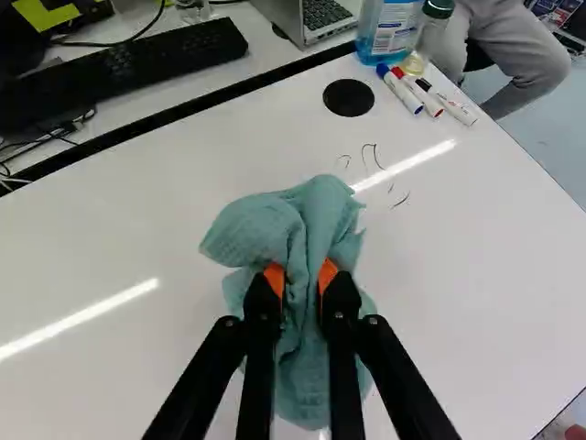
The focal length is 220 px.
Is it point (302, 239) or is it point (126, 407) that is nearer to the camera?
point (302, 239)

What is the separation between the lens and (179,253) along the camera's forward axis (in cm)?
28.9

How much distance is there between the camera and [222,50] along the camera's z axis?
0.39 m

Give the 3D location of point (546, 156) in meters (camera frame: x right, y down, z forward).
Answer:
(1.503, -0.446, 1.295)

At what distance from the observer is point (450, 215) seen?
307 mm

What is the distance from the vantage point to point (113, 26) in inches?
17.75

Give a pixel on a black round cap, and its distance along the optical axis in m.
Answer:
(348,97), 0.383 m

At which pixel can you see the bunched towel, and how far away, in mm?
[316, 220], 130 mm

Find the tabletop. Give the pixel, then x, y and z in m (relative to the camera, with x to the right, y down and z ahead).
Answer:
(439, 302), at (0.170, 0.091, 0.267)

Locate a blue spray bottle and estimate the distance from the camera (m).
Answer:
(389, 32), 0.354 m

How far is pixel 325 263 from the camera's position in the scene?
12.9cm

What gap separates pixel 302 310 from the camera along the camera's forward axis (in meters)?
0.12

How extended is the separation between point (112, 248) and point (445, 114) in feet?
1.82

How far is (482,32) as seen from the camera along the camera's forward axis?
79.3 cm

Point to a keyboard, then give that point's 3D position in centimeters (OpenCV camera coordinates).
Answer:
[119,60], at (-32.0, -29.7, 37.2)

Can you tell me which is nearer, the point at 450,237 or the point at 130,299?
the point at 130,299

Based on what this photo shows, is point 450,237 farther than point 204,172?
No

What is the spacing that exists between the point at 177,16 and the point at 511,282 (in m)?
0.78

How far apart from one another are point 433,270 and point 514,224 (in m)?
0.14

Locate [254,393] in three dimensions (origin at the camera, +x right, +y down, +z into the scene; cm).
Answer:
(-1.9, 6.7, 8.8)

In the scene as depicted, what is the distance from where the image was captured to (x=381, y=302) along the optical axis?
26.8 centimetres
